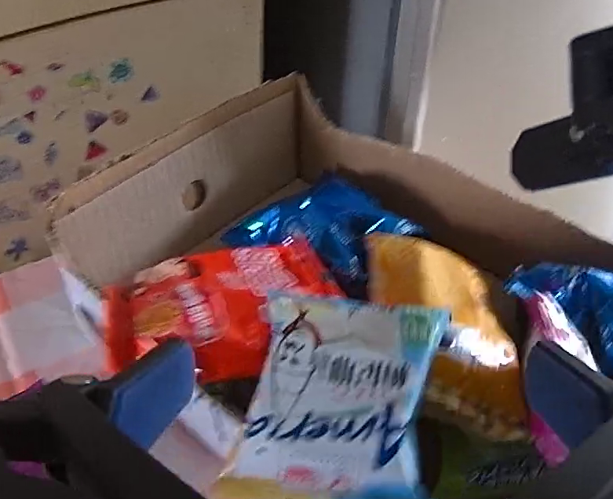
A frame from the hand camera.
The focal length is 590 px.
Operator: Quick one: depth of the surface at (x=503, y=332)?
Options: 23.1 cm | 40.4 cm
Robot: 23.1 cm
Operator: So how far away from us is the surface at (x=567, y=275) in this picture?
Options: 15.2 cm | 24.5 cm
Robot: 24.5 cm
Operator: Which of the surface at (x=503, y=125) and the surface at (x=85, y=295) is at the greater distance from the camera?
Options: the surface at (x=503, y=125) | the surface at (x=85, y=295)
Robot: the surface at (x=503, y=125)
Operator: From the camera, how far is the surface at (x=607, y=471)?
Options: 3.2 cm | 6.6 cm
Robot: 6.6 cm
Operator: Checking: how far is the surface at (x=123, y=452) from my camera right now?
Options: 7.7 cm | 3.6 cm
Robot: 7.7 cm
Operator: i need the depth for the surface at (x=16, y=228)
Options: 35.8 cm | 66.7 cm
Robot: 35.8 cm
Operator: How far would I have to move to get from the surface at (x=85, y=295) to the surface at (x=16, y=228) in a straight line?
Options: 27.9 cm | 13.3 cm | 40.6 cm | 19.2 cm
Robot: 13.3 cm
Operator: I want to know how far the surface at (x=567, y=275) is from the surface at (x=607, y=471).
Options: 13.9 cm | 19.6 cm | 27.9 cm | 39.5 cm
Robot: 19.6 cm
